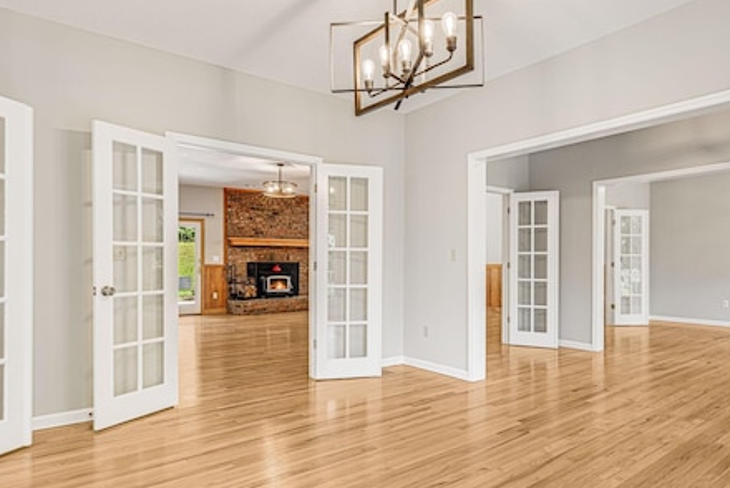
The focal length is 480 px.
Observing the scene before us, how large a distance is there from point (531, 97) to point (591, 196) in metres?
2.67

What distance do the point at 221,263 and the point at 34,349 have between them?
7.57m

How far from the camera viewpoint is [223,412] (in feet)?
12.5

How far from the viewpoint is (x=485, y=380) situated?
4605 mm

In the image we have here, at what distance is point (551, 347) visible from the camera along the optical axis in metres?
6.28

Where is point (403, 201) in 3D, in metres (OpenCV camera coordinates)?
(0.46, -0.47, 5.53)

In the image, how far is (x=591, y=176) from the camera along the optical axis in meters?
6.24

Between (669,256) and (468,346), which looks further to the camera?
(669,256)

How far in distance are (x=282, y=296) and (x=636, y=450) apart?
9352 mm

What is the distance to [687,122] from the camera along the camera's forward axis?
5351 mm

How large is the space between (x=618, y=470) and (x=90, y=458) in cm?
306

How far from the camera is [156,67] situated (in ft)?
13.6

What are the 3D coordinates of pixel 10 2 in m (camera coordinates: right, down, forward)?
(-2.31, -1.58, 3.54)

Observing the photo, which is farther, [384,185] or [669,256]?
[669,256]

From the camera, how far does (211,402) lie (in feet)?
13.5

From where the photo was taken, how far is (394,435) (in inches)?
125

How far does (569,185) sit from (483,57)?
3261mm

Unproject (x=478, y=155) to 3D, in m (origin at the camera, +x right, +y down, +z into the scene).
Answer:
(1.11, -0.85, 4.65)

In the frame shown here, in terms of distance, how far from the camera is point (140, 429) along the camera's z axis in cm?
349

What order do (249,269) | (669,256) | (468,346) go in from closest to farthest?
1. (468,346)
2. (669,256)
3. (249,269)

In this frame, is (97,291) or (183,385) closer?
(97,291)

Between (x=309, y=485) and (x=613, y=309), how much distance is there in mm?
7576

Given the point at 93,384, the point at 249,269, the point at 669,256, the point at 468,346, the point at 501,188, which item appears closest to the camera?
the point at 93,384
